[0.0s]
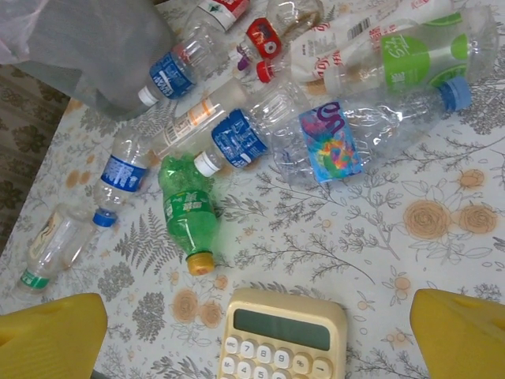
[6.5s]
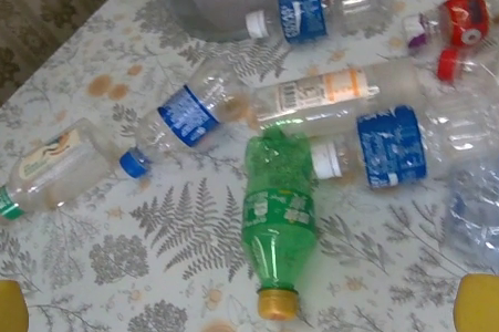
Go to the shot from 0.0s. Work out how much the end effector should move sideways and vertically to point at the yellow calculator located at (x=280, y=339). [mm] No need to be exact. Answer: 25 to the right and 186 down
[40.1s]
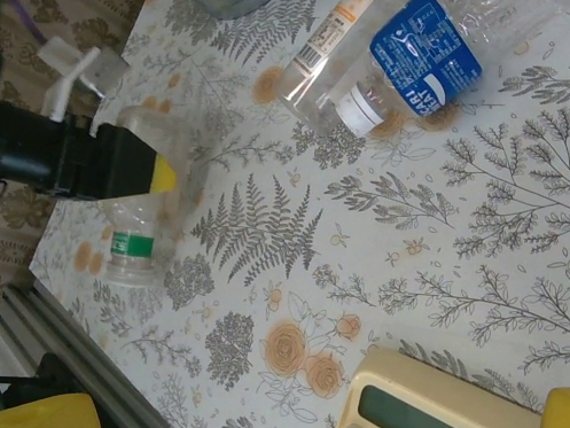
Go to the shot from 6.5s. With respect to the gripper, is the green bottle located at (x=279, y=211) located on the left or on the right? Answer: right
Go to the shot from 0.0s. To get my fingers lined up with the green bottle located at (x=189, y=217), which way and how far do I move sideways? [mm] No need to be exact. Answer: 75 to the left
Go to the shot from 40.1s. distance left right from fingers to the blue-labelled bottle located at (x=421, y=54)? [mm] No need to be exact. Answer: 64 to the right
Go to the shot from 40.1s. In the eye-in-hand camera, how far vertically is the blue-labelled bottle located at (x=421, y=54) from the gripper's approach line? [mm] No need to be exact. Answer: 61 up
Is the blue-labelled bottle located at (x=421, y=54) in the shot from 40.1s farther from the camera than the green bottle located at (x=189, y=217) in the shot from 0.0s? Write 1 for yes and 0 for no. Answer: 0
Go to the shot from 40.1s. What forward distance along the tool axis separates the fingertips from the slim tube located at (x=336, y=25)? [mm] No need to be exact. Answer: 278
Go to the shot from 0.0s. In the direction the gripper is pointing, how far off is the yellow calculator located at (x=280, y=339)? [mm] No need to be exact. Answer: 139
